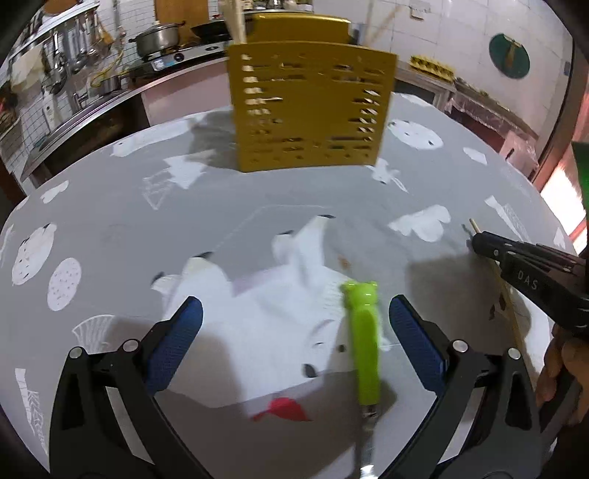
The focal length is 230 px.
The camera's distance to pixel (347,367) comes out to 11.7 cm.
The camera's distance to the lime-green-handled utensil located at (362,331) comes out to 12.4 cm.
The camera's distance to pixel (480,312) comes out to 13.2 cm.
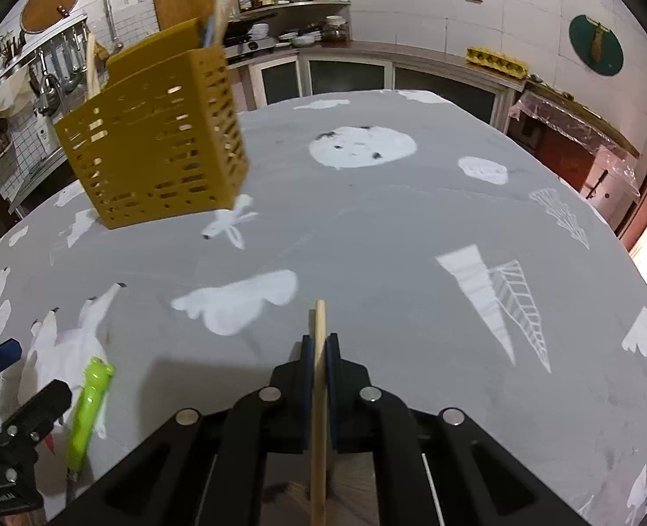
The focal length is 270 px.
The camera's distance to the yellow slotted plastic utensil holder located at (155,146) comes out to 16.0 cm.
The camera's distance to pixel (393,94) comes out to 37.4 cm.
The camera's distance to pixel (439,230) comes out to 17.8 cm.
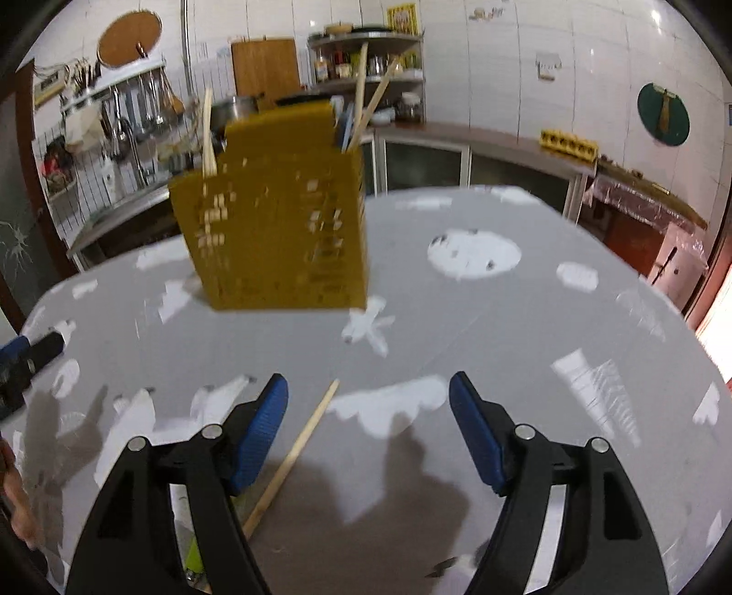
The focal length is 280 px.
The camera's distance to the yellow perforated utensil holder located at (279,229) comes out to 19.5 cm.
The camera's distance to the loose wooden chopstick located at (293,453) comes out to 14.3 cm.
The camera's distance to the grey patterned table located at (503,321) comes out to 21.6 cm.
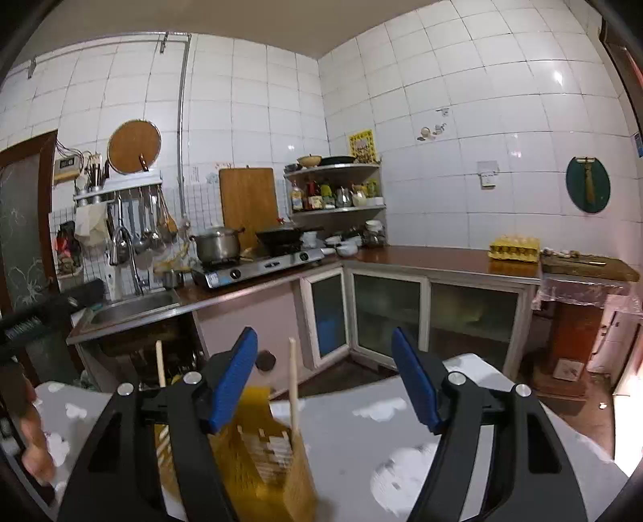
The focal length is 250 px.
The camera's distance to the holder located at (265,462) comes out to 18.7 cm.
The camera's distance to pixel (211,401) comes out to 6.8 cm.
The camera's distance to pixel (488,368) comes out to 35.7 cm.
